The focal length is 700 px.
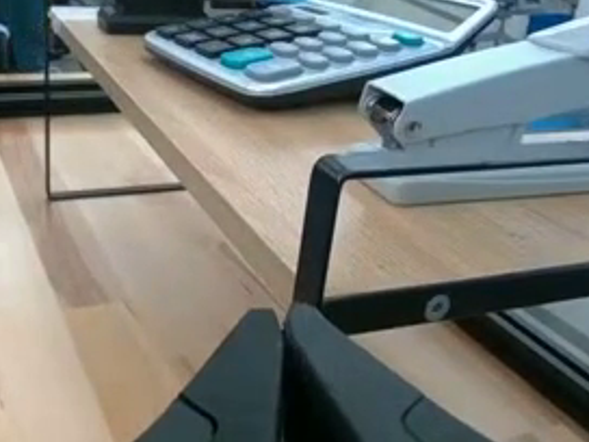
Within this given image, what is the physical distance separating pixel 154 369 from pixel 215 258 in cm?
13.8

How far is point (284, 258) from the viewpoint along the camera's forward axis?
0.608ft

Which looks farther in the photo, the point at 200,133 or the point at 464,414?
the point at 464,414

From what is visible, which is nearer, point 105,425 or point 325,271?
point 325,271

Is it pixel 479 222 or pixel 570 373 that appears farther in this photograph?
pixel 570 373

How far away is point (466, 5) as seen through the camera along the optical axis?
0.360 m

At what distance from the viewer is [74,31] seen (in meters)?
0.419

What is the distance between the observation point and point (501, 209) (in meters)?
0.230

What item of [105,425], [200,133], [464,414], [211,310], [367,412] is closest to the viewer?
[367,412]

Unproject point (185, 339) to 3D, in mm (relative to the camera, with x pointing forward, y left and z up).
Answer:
(393, 63, -67)

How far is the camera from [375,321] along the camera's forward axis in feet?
0.582

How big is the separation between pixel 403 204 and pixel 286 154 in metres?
0.055

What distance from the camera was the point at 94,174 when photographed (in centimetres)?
60.2

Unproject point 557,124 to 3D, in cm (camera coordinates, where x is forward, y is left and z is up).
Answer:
(26.0, -9.2, 3.4)

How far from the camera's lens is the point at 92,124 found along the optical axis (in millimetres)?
720

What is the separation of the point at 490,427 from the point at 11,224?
347mm

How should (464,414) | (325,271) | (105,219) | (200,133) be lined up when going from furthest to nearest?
(105,219) > (464,414) > (200,133) > (325,271)

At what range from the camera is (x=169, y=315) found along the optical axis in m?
0.413

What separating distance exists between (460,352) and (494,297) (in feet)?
0.780

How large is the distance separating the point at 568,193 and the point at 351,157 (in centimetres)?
11.6

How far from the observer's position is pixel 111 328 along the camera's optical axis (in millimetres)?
391

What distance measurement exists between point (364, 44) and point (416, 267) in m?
0.175

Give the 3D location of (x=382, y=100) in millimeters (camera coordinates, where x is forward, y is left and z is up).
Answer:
(237, -28, 40)
